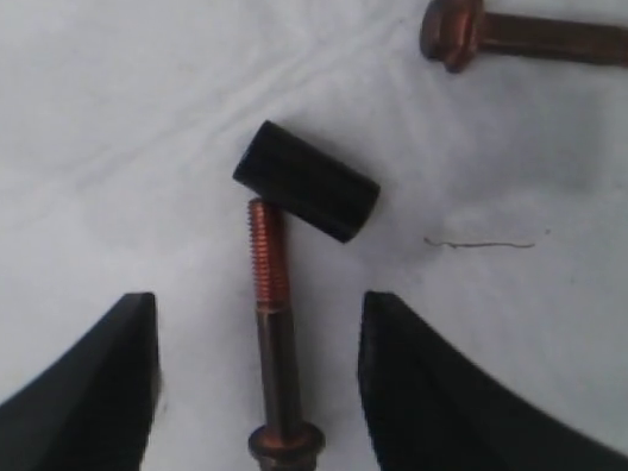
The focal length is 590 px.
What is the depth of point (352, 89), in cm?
14.8
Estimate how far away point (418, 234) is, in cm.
15.2
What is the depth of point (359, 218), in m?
0.14
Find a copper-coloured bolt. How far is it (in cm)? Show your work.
Position in the image: (459, 30)
Edges: (422, 30), (595, 24)
Span in pixels = √((595 − 422)² + (30 − 24)²) = 173 px
Actual span ≈ 4.0 cm
Distance = focal length × actual span / span in pixels = 590 × 4.0 / 173 = 13.6 cm
